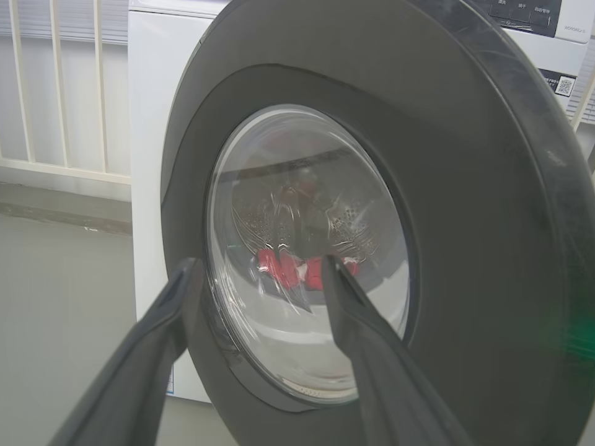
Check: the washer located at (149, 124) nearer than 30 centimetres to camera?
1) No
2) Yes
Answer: 1
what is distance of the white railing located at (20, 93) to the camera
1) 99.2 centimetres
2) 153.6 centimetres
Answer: 1
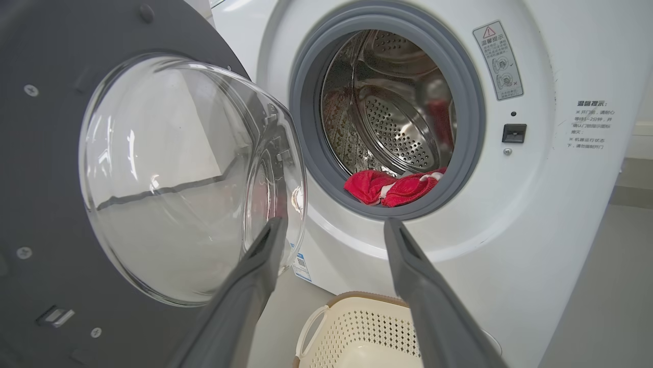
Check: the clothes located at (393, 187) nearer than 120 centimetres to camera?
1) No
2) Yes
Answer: 2
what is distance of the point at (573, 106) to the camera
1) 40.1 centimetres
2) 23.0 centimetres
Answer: 2
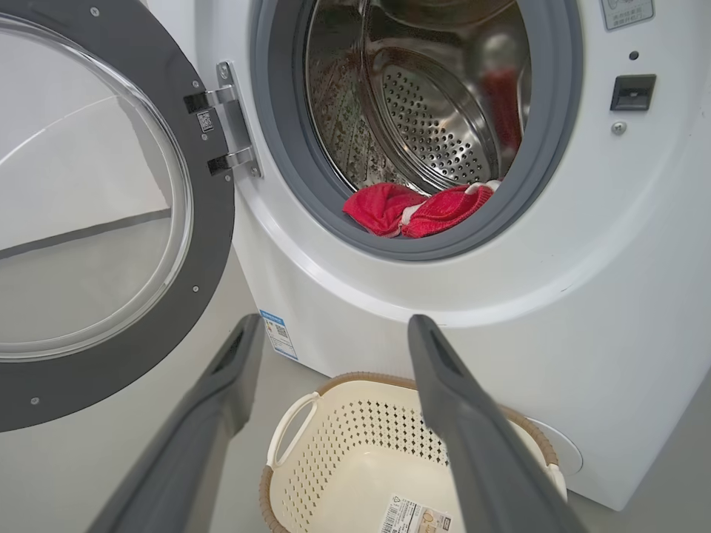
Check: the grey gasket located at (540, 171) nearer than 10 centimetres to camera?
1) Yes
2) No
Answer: 2
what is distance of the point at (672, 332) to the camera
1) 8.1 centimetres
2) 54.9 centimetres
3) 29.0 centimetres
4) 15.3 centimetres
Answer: 3
